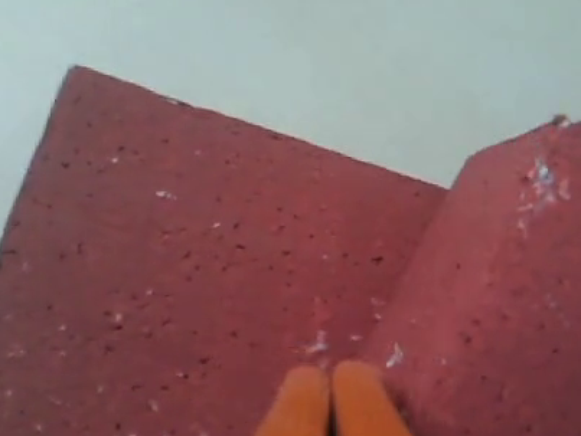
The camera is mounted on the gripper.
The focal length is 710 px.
Relative to the camera, the surface at (447,97) sits at a depth of 23.9 centimetres.
Relative to the camera, the surface at (486,104) sits at a depth of 24.0 centimetres.
Relative to the camera, the surface at (364,100) sits at a depth of 23.7 centimetres.
